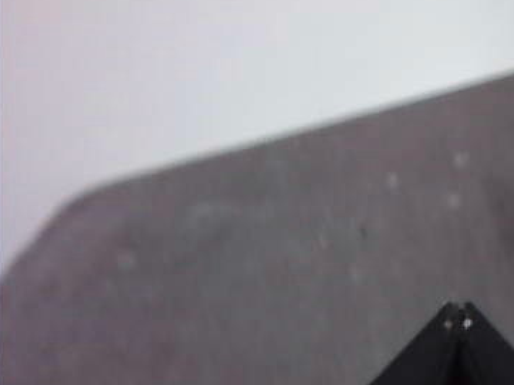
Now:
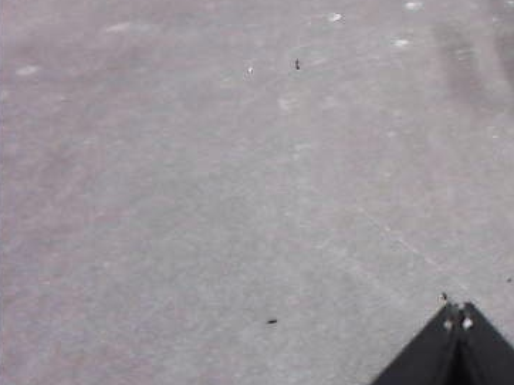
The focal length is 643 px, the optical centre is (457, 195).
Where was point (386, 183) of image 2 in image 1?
hidden
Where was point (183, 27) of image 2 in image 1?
[259, 203]
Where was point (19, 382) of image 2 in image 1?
out of view
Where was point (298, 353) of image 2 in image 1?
out of view
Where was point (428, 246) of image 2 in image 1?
out of view
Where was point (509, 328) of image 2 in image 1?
out of view
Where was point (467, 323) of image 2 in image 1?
on the gripper
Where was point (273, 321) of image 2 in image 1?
out of view
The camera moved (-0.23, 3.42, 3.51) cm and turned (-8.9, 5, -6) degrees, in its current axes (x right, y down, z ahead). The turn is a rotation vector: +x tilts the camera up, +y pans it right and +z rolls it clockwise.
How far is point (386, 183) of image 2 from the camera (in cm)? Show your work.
In image 1: hidden, so can't triangulate
Depth by eye ≈ 33.6 cm
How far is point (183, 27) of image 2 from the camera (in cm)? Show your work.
In image 1: (259, 203)
Lens distortion: small
With the camera's turn undone = (259, 203) rotated by (8.9, -5, 6) degrees = (198, 76)
Disparity in y = 76 − 27 = 49 px
Pixels from centre = 76 − 195 = -119 px
Depth = (focal length × move down − pixels from centre × move ahead) ÷ disparity = (643 × 3.42 − (-119) × 3.51) ÷ 49 = (2199.06 − (-417.69)) ÷ 49 = 2616.75 ÷ 49 = 53.4 cm
